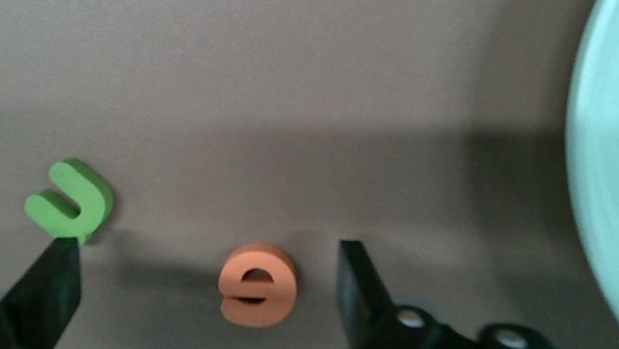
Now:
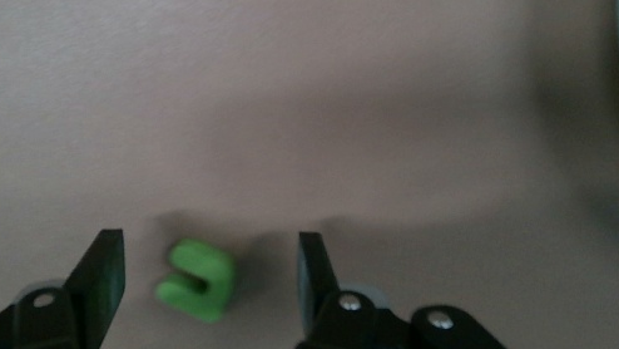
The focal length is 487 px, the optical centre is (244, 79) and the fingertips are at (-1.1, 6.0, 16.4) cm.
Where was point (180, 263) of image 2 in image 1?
[59, 182]
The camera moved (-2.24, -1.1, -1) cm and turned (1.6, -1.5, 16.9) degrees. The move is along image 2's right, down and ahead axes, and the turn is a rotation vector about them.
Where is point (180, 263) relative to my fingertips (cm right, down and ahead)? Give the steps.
In image 1: (59, 182)
Lens distortion: small
With the camera's turn undone = (59, 182) rotated by (-1.6, 1.5, -16.9) degrees = (112, 243)
Disparity in x = 112 − 180 = -68 px
Pixels from centre = 112 − 244 = -132 px
Depth = (focal length × move right − pixels from centre × move ahead) ÷ disparity = (487 × (-2.24) − (-132) × (-1)) ÷ (-68) = (-1090.88 − 132) ÷ (-68) = -1222.88 ÷ (-68) = 18.0 cm
Right of the camera = (x − centre x) × depth ÷ focal length = (180 − 244) × 18.0 ÷ 487 = -2.4 cm
Down from the camera = (y − centre y) × depth ÷ focal length = (263 − 79) × 18.0 ÷ 487 = 6.8 cm
Offset = (right, down, depth) − fingertips = (-2.4, 6.8, 18.0) − (-1.1, 6.0, 16.4) = (-1.3, 0.8, 1.6) cm
Between the fingers? maybe
